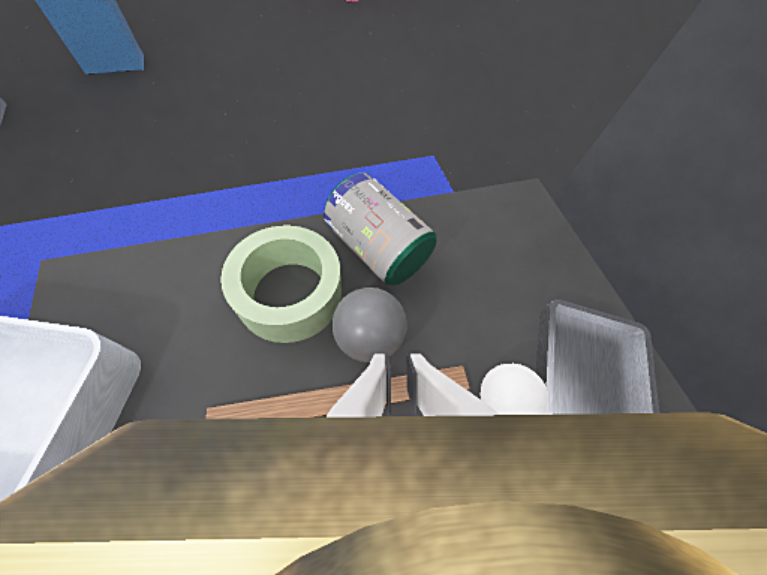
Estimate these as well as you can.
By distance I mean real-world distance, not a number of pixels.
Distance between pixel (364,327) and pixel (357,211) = 123mm
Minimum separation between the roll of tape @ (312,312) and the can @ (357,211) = 21mm
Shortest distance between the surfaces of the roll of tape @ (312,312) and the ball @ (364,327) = 7mm
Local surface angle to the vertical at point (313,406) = 89 degrees
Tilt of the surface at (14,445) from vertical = 90 degrees
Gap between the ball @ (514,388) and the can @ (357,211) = 127mm
